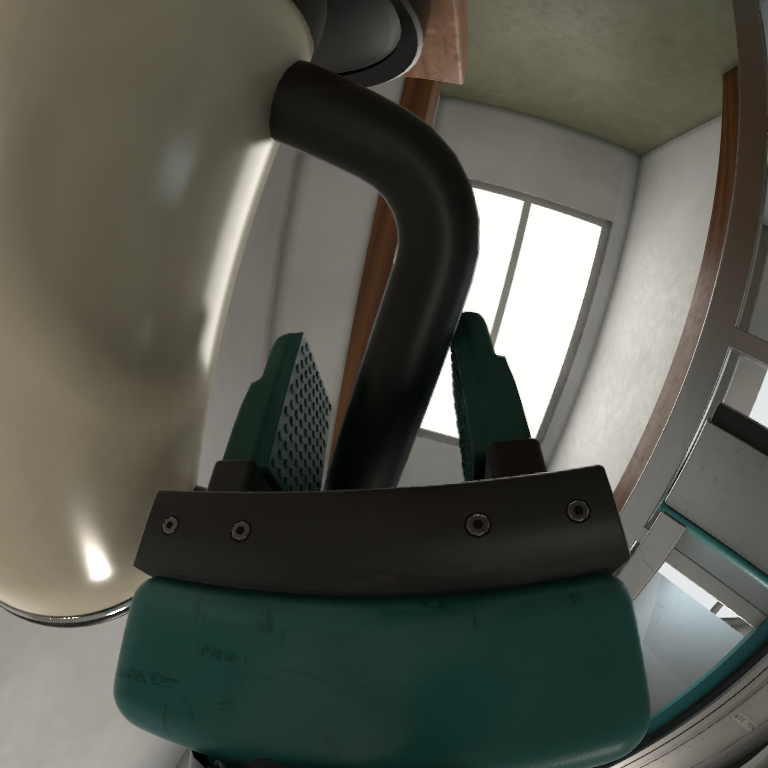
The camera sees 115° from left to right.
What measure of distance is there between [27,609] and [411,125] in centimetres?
18.4

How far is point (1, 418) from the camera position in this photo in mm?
47

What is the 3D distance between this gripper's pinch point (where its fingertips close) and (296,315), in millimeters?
935

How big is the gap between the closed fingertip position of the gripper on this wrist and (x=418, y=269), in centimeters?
4.6

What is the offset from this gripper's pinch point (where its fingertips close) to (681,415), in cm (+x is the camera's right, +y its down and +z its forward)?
(33.8, 4.2, 21.2)

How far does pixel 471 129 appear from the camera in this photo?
173.9 cm

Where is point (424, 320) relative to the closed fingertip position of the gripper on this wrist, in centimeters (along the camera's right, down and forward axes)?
(1.0, -1.0, -3.6)

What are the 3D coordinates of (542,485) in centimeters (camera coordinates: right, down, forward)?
(2.8, 1.8, 6.2)

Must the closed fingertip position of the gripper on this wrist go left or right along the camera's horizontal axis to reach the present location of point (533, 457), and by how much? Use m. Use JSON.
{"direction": "right", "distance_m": 0.030}

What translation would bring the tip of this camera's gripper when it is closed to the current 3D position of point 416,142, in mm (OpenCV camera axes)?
(7, -51, -54)

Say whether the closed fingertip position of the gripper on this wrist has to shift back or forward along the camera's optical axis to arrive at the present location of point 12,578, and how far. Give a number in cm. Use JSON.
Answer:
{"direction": "back", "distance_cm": 7.0}

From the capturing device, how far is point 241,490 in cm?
7.8

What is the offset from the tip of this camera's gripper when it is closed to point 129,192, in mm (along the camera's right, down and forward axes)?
(-44, -27, -81)

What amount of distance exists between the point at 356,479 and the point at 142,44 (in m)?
0.118

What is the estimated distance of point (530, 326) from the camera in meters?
2.091

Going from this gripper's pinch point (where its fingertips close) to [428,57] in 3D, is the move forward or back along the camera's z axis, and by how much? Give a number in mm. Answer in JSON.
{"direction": "forward", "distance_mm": 32}

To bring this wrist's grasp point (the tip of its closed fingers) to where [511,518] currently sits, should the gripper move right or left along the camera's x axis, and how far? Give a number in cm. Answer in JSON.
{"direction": "right", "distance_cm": 2.1}

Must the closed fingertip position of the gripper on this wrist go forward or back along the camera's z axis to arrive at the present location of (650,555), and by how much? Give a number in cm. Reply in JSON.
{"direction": "forward", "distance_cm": 17.9}

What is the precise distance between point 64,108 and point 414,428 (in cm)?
11.1

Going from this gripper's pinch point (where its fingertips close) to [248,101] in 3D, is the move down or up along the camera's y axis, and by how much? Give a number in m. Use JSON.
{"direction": "up", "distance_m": 0.054}
